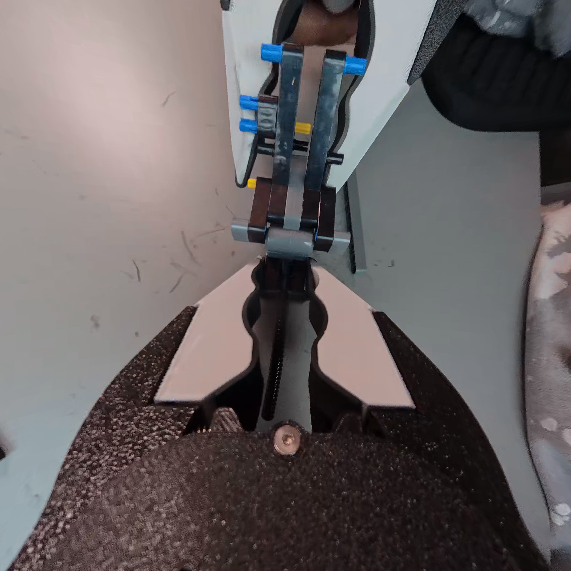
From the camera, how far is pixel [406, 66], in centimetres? 9.9 centimeters
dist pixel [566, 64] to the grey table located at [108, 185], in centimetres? 41.3 centimeters
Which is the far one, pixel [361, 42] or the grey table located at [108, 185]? the grey table located at [108, 185]
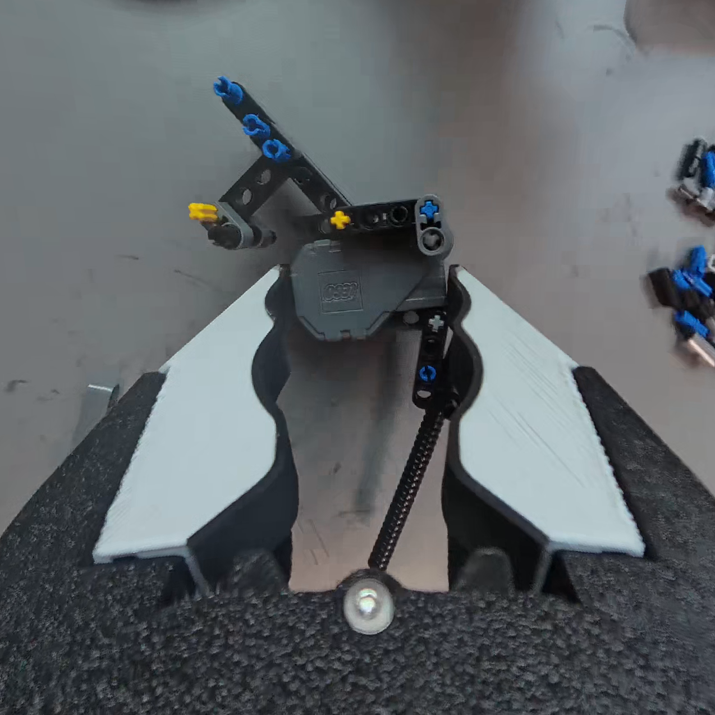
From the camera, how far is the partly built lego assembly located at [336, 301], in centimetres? 13.1 centimeters
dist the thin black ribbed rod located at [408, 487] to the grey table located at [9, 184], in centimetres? 16.8 centimeters
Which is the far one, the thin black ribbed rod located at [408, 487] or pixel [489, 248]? pixel [489, 248]
